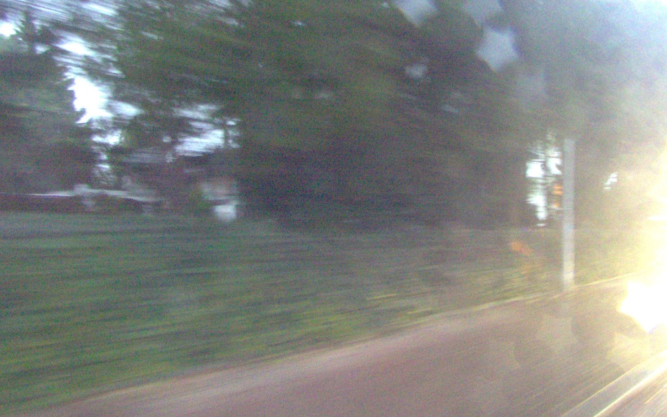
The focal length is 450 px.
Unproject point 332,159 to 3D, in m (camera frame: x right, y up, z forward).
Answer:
(-0.01, 0.51, 4.93)

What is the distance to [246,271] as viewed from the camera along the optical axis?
420cm

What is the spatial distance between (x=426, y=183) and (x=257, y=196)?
2.24 meters

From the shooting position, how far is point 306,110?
374cm

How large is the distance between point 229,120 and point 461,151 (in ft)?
11.0

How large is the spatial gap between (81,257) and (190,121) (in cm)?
124

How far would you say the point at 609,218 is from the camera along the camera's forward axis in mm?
10514

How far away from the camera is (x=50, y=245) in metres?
3.16

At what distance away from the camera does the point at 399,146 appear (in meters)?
5.22

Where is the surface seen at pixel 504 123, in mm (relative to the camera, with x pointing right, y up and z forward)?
(2216, 1062, 5918)

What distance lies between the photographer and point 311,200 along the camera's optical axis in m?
4.81

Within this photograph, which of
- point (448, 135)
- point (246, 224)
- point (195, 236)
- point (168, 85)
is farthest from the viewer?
point (448, 135)

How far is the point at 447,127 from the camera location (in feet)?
17.9

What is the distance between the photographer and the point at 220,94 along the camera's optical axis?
322 centimetres

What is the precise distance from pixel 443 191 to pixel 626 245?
26.3 feet

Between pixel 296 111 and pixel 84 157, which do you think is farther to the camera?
pixel 84 157

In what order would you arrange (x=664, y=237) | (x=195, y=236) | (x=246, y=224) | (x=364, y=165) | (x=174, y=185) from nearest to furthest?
(x=195, y=236), (x=246, y=224), (x=364, y=165), (x=174, y=185), (x=664, y=237)

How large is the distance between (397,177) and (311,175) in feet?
3.46

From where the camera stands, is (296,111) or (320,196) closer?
(296,111)

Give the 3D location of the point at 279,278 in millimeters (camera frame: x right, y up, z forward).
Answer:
(-543, -680, 4534)

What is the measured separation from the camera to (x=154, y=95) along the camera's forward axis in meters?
3.10

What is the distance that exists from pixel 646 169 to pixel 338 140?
7403mm
